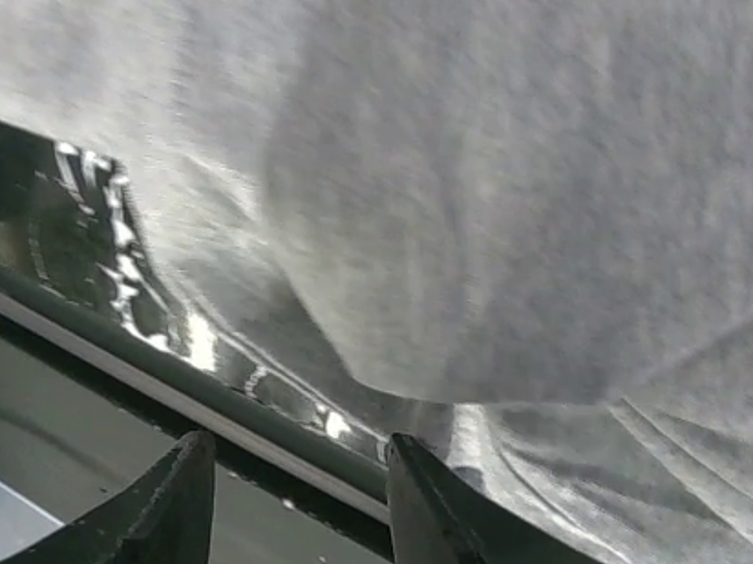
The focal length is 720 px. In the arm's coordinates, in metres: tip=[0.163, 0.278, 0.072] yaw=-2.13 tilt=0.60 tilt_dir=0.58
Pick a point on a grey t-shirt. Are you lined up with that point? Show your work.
Grey t-shirt: pixel (580, 272)
Going straight down, the gripper lands at: (418, 313)
Offset right in the picture ~ 0.043 m
Offset up in the picture ~ 0.046 m
Picture right, in the arm's axes = (cos(yaw), sin(yaw)) = (cos(-2.13), sin(-2.13)) = (-0.531, -0.848)
Picture up, in the arm's axes = (-sin(yaw), cos(yaw)) = (0.848, -0.531)
Move = offset right * picture right + offset up * picture up = 0.043 * (-0.531, -0.848) + 0.046 * (0.848, -0.531) = (0.016, -0.061) m
Goal = tip + move = (0.163, 0.278) + (0.016, -0.061) = (0.179, 0.217) m
Distance to move = sqrt(0.016**2 + (-0.061)**2) = 0.063 m
Lined up (within 0.02 m)? 0.063 >= 0.02, so no
